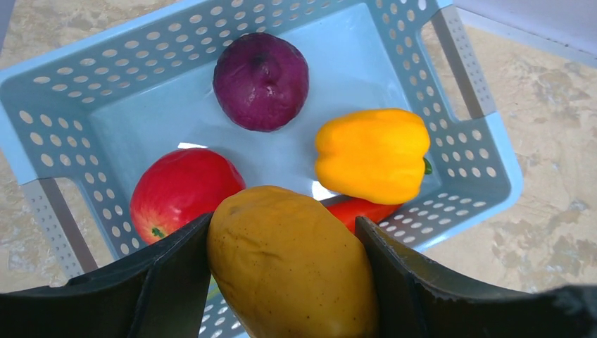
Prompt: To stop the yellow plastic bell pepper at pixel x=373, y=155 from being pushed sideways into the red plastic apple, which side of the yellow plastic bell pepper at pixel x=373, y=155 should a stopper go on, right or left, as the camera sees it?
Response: left

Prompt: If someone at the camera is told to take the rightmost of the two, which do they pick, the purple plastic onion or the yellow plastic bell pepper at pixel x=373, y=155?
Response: the yellow plastic bell pepper

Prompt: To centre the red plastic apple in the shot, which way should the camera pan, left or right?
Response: left

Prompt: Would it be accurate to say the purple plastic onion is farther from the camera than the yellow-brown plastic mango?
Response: yes

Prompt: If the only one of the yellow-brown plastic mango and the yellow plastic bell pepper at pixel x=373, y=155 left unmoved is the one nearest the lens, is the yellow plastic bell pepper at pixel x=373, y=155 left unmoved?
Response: no

